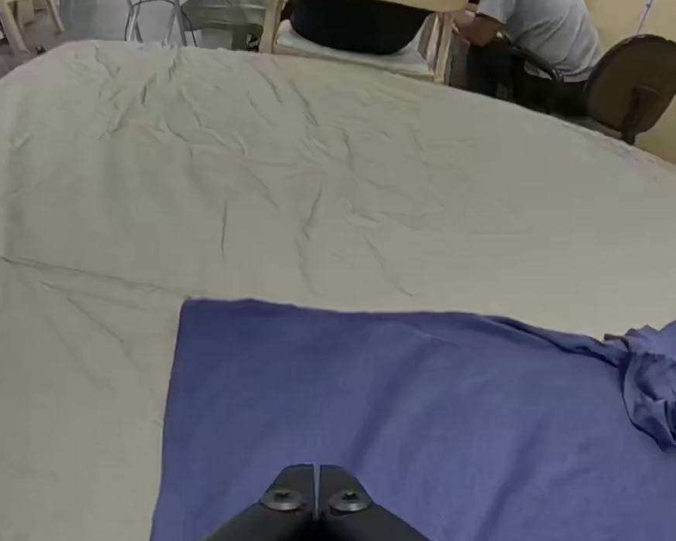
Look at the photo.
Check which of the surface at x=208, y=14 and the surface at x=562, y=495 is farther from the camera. the surface at x=208, y=14
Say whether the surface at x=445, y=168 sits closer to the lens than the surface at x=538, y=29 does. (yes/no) yes
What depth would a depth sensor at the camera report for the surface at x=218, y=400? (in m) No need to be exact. 0.27 m
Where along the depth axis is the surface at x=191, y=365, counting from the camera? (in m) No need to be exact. 0.29 m
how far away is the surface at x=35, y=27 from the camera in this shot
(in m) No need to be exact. 2.48 m
